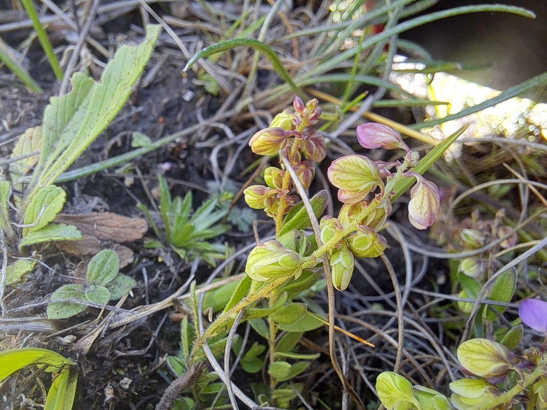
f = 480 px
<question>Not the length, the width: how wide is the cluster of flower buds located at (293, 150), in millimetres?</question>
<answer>Around 10 millimeters, I'd say.</answer>
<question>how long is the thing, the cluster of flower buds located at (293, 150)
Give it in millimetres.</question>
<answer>Approximately 17 millimeters.</answer>
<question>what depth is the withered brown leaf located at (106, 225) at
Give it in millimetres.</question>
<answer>Maybe 86 millimeters.</answer>
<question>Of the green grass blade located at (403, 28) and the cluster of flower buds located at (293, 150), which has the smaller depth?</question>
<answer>The cluster of flower buds is nearer.</answer>
